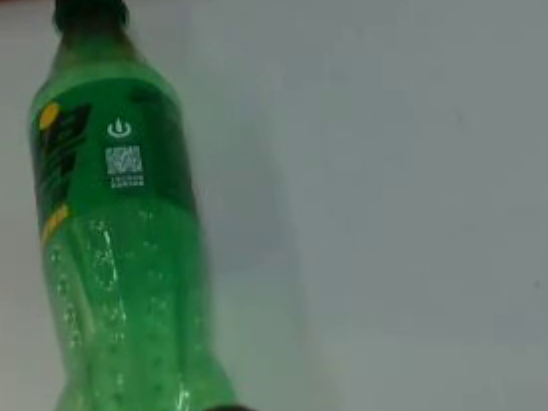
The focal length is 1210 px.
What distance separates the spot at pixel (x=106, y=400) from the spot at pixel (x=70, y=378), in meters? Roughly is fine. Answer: distance from the spot at pixel (x=106, y=400) to the spot at pixel (x=70, y=378) is roughly 0.02 m
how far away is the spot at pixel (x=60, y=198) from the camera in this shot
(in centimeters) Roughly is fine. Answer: Seen from the camera, the spot at pixel (x=60, y=198) lies at a depth of 43 cm.
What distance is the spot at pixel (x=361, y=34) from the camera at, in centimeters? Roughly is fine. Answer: The spot at pixel (x=361, y=34) lies at roughly 55 cm from the camera.
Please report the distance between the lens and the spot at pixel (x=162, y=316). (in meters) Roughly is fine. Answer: Measured from the camera, the spot at pixel (x=162, y=316) is 0.40 m away.
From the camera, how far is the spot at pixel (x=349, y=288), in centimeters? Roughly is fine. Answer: The distance between the lens and the spot at pixel (x=349, y=288) is 47 cm.
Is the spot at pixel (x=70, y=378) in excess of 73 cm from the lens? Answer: no
